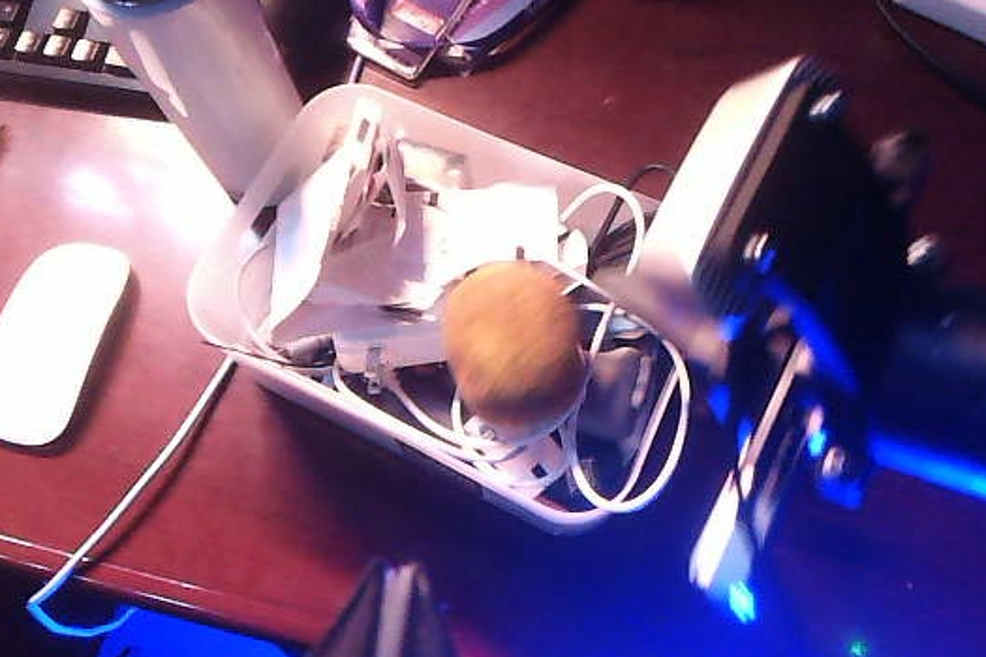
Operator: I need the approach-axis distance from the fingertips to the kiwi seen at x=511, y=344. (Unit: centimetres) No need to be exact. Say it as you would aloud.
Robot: twenty-two centimetres
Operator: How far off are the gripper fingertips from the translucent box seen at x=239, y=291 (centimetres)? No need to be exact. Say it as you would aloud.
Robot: thirty-four centimetres
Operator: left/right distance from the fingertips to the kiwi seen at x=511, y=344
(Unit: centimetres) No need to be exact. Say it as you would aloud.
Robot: two centimetres to the right
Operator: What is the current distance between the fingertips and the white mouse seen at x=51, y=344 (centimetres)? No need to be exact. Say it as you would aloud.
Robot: forty-four centimetres
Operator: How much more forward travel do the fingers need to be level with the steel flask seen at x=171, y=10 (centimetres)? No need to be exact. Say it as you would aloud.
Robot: twenty-eight centimetres
